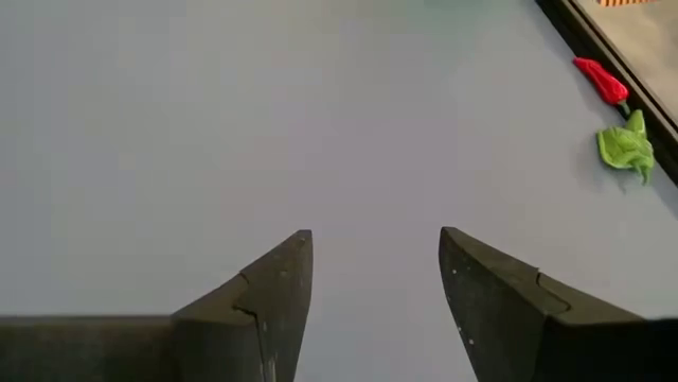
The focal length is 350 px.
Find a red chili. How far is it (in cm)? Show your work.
Location: (612, 90)
Opposite edges: (578, 57), (627, 106)
Apparent size = √((627 − 578)² + (106 − 57)²) = 69 px
Real size ≈ 5.8 cm
Distance from the camera = focal length × real size ÷ apparent size = 350 × 5.8 ÷ 69 = 29.4 cm
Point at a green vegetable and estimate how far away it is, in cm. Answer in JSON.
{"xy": [625, 146], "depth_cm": 24.8}
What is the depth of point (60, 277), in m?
0.159
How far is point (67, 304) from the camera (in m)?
0.155
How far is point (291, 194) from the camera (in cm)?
20.0
